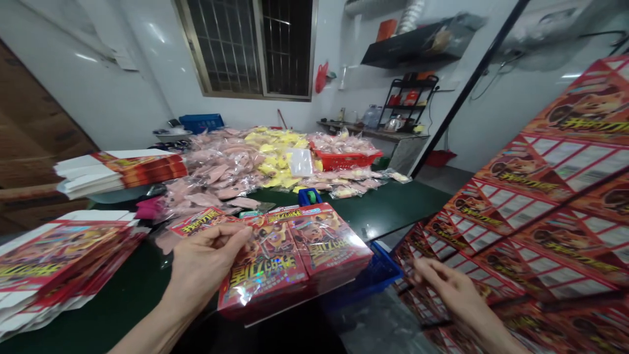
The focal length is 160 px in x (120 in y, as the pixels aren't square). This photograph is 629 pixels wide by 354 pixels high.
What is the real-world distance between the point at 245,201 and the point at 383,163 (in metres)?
2.216

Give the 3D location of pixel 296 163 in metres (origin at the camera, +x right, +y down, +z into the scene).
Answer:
(-0.060, -0.086, 0.696)

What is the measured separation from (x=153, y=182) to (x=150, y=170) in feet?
0.178

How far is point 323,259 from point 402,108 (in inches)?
90.01

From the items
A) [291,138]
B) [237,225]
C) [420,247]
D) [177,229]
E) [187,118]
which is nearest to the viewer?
[237,225]

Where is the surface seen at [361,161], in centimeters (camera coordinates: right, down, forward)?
(26.3, -11.0, 79.5)

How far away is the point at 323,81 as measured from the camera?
2.194 m

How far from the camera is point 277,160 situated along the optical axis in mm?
727

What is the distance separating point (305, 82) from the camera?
2.307 m

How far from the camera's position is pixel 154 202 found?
495 millimetres

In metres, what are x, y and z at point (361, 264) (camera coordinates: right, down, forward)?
(0.079, 0.178, 0.240)

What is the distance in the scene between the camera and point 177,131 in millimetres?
1140

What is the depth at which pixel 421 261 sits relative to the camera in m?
0.263

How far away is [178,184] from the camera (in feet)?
1.623

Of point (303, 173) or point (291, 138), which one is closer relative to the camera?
point (303, 173)

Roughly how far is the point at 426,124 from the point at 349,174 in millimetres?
1693

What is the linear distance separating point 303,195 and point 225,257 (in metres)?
0.347

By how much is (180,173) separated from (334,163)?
0.618 metres

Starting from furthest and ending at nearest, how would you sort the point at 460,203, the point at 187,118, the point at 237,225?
the point at 187,118
the point at 460,203
the point at 237,225

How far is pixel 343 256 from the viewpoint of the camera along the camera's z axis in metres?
0.225

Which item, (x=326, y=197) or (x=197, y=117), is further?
(x=197, y=117)

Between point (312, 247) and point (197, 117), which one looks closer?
point (312, 247)

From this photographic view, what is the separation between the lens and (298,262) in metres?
0.215
